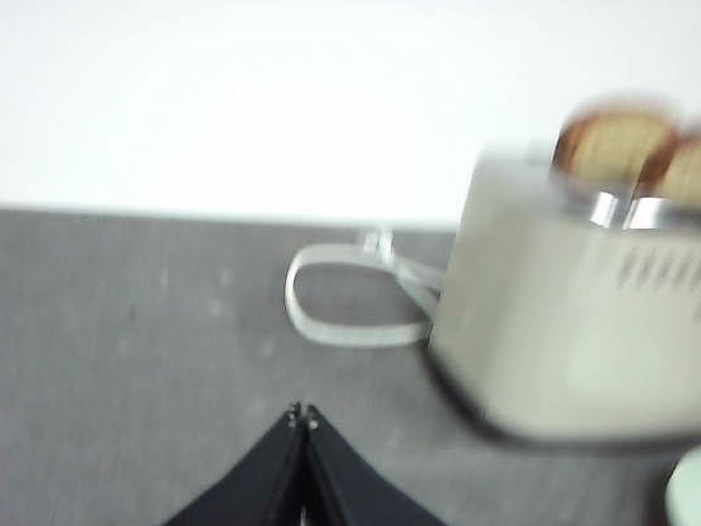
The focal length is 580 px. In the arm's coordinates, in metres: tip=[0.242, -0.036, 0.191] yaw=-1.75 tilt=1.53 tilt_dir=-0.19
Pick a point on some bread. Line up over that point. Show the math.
Bread: pixel (603, 147)
Spot straight below the gripper: below the picture
Gap right in the picture ≈ 0.217 m
Gap up in the picture ≈ 0.328 m
Picture right, in the arm's axes = (cos(yaw), sin(yaw)) = (cos(-1.75), sin(-1.75)) = (-0.178, -0.984)
Picture up, in the arm's axes = (-sin(yaw), cos(yaw)) = (0.984, -0.178)
Move = gap right · picture right + gap up · picture up = 0.217 · (-0.178, -0.984) + 0.328 · (0.984, -0.178) = (0.284, -0.272) m
Goal = tip + move = (0.242, -0.036) + (0.284, -0.272) = (0.526, -0.308) m
Distance to move = √(0.284² + (-0.272)²) = 0.393 m
Lined up before the move (within 0.02 m)? 0.393 ≥ 0.02, so no
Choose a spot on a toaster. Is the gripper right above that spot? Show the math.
Toaster: pixel (566, 332)
Spot straight below the gripper: below the picture
Gap right in the picture ≈ 0.179 m
Gap up in the picture ≈ 0.223 m
Picture right, in the arm's axes = (cos(yaw), sin(yaw)) = (cos(-1.75), sin(-1.75)) = (-0.178, -0.984)
Picture up, in the arm's axes = (-sin(yaw), cos(yaw)) = (0.984, -0.178)
Move = gap right · picture right + gap up · picture up = 0.179 · (-0.178, -0.984) + 0.223 · (0.984, -0.178) = (0.188, -0.216) m
Goal = tip + move = (0.242, -0.036) + (0.188, -0.216) = (0.430, -0.252) m
Distance to move = √(0.188² + (-0.216)²) = 0.286 m
Lined up (within 0.02 m)? 0.286 ≥ 0.02, so no
